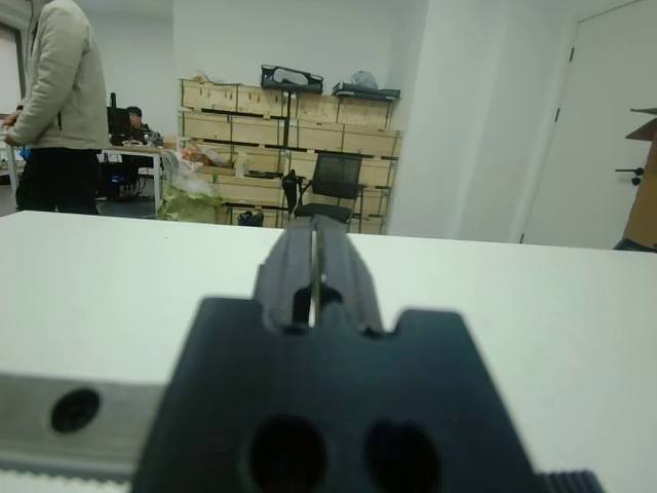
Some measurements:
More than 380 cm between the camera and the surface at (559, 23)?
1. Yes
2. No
2
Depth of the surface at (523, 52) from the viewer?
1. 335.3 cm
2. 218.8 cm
2
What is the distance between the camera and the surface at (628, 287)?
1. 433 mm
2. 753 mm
1
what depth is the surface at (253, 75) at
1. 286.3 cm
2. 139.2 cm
1
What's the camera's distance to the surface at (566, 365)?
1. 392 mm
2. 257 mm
2
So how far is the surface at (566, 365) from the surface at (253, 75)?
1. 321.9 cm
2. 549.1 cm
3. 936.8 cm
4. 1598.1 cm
1
